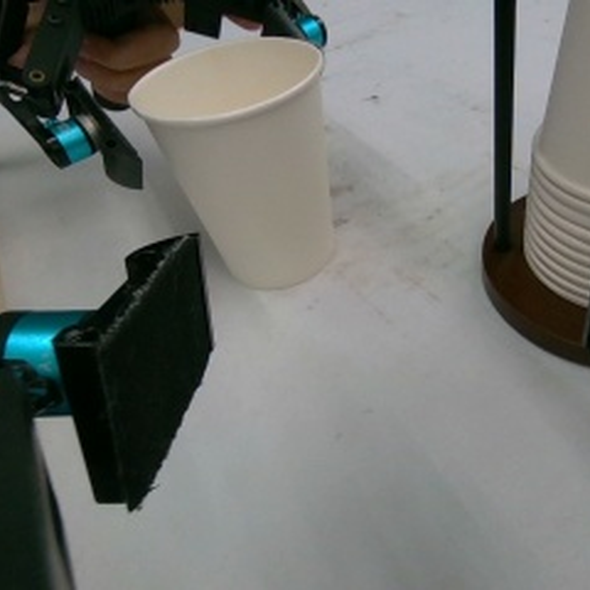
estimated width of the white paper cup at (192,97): 6.1 centimeters
